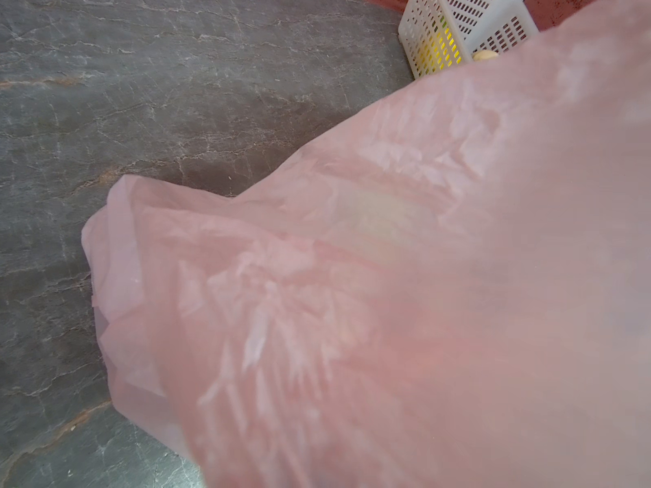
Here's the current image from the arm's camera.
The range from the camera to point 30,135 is 0.207 meters.
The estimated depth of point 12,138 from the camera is 0.200 meters.
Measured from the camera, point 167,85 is 0.282 meters away.
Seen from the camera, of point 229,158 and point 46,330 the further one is point 229,158.
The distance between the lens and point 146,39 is 0.287 meters.
